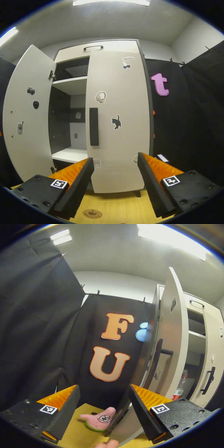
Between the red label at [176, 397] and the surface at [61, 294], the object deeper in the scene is the surface at [61, 294].
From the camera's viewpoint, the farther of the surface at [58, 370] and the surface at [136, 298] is the surface at [136, 298].
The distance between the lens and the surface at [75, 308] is 931 mm.
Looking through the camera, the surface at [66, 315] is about 810 mm away.
